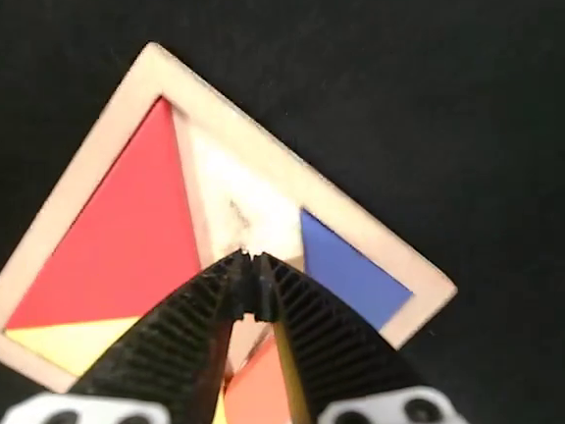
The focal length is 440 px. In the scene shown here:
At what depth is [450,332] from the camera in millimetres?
165

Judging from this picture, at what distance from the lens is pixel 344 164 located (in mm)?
139

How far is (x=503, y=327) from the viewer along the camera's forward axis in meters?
0.165

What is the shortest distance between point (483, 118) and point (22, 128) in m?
0.137

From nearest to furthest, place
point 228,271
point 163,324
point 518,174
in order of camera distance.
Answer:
point 163,324 → point 228,271 → point 518,174

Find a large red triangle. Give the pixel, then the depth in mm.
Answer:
(111,232), 139 mm

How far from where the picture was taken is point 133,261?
0.143 metres

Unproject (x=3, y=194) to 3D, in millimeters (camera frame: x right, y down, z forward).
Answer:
(-86, -5, 137)

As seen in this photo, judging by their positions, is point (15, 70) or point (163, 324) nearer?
point (163, 324)

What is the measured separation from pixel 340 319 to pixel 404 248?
0.161ft

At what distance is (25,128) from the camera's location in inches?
5.12

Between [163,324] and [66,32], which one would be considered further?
[66,32]

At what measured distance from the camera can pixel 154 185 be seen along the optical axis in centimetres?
13.4

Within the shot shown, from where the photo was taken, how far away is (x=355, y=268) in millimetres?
147

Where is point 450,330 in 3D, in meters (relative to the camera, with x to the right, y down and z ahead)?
(0.062, 0.043, 0.164)

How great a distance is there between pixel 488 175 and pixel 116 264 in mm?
123

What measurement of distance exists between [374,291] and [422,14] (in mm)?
86

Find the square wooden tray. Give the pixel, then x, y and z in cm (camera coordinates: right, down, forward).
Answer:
(268, 144), at (-0.4, -2.0, 13.2)

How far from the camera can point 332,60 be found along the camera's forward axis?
128 millimetres

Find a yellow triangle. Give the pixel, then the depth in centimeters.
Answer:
(72, 346), 15.5 centimeters
